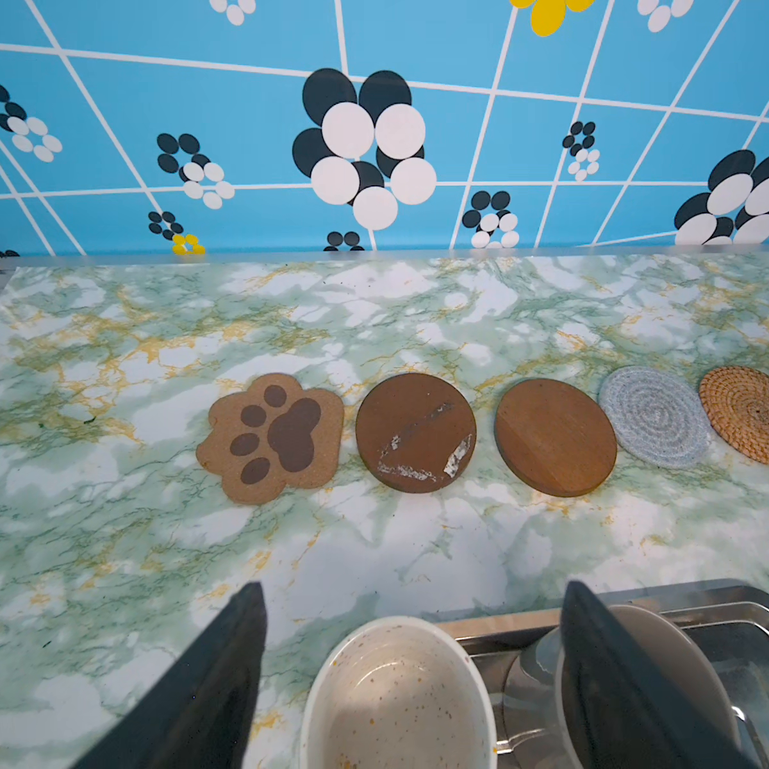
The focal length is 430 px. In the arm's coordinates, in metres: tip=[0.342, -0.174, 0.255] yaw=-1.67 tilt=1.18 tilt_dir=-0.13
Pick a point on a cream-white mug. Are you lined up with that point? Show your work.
Cream-white mug: at (394, 698)
Where the gripper would land if lowered vertically: (380, 702)
Offset right in the image ~ 0.009 m
Offset up in the image ~ 0.002 m
Image right, in the arm's axes = (cos(yaw), sin(yaw)) = (cos(-1.67), sin(-1.67)) = (-0.099, -0.995)
Image up, in the arm's axes = (-sin(yaw), cos(yaw)) = (0.995, -0.099)
Move = offset right * image right + offset up * image up = 0.009 * (-0.099, -0.995) + 0.002 * (0.995, -0.099) = (0.001, -0.009) m
New position = tip + move = (0.342, -0.174) + (0.001, -0.009) = (0.343, -0.183) m
Length of the move = sqrt(0.001**2 + (-0.009)**2) = 0.009 m
Lined up (within 0.02 m)? 0.009 < 0.02, so yes
